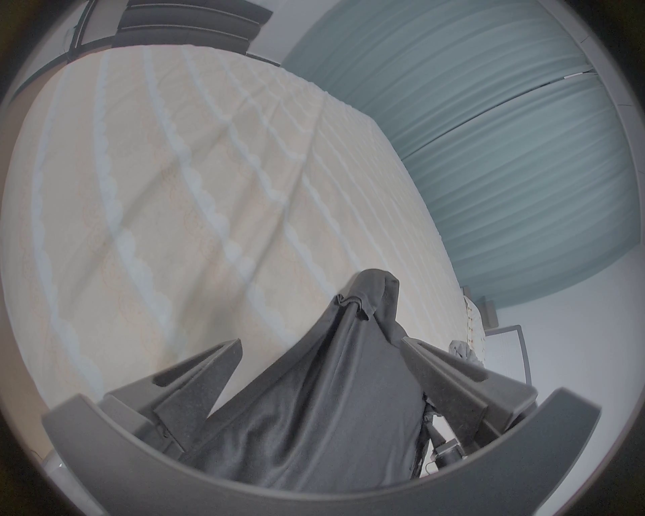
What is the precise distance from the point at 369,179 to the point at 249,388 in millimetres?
455

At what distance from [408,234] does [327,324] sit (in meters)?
0.419

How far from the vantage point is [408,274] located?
38.7cm

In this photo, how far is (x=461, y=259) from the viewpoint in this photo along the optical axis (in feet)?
4.177

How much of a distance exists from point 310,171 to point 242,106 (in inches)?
5.92

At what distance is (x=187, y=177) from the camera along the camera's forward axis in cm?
12.6

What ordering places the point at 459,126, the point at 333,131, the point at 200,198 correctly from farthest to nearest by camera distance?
the point at 459,126
the point at 333,131
the point at 200,198

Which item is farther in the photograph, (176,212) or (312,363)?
(312,363)

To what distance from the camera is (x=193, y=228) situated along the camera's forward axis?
0.122 metres

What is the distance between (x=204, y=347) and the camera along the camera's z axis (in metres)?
0.103

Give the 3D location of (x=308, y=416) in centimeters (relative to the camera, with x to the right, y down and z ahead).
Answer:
(-1.3, 15.0, 12.8)

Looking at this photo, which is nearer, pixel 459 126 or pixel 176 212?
pixel 176 212

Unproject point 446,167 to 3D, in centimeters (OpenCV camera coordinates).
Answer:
(93.5, -67.2, 103.9)

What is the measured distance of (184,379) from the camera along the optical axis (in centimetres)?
4.6

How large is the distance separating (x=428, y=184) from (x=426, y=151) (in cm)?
26.0

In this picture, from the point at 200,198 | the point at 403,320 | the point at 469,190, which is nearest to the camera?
the point at 200,198

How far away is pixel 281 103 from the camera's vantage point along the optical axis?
0.265 meters

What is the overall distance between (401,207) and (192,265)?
0.584 m

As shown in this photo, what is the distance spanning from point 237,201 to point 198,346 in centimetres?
13.0

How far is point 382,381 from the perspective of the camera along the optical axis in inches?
8.53

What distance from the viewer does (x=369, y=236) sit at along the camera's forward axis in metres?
0.309

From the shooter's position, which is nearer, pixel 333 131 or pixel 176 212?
pixel 176 212

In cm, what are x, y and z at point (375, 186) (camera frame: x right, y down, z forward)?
(13.9, -18.3, 42.0)
